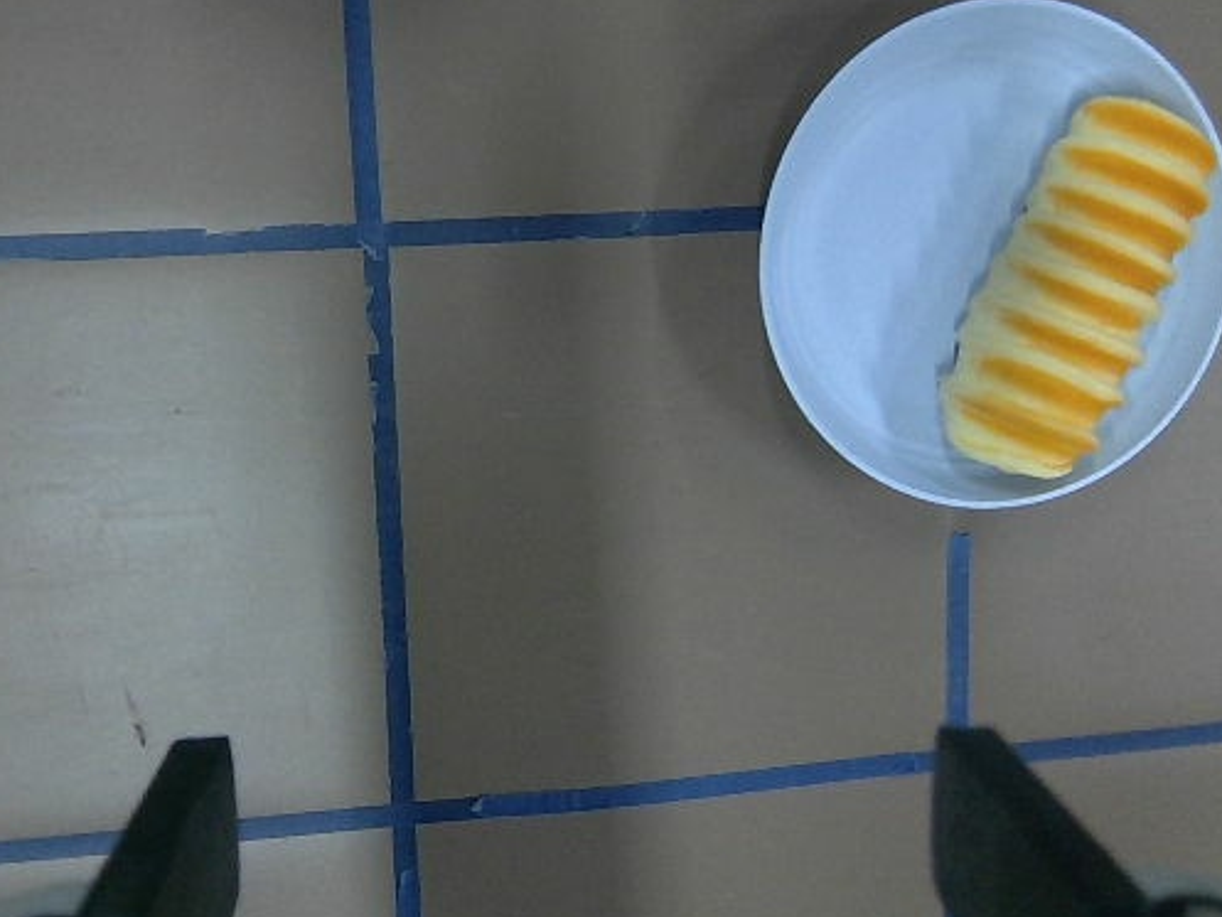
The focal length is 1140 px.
Operator: Is the pixel column number of the plate located at x=874, y=244 higher than that of the image's centre column?
Robot: yes
Operator: Is the bread located at x=1073, y=318 lost if only the left half of the frame is kept?
Robot: yes
Operator: If x were measured rightward from the left edge, which of the bread located at x=1073, y=318 and the image centre would have the higher x, the centre or the object?
Robot: the object
